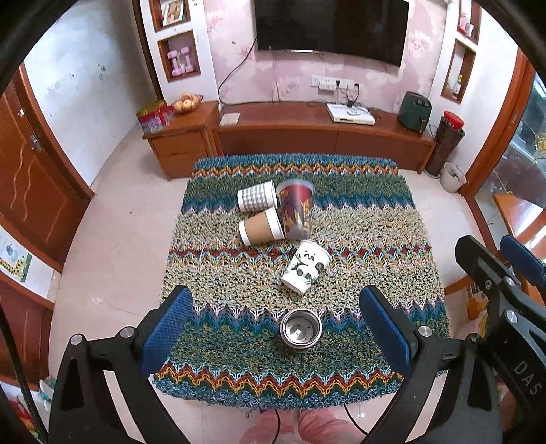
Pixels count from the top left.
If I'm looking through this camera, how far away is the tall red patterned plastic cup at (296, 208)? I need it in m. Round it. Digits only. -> 0.43
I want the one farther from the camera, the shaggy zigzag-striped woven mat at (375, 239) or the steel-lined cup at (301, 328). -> shaggy zigzag-striped woven mat
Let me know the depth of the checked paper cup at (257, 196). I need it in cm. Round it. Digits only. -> 46
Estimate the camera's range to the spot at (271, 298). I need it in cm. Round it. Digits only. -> 40
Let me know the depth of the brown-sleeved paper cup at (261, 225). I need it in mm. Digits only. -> 417
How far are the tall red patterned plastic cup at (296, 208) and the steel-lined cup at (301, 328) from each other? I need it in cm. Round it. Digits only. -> 23
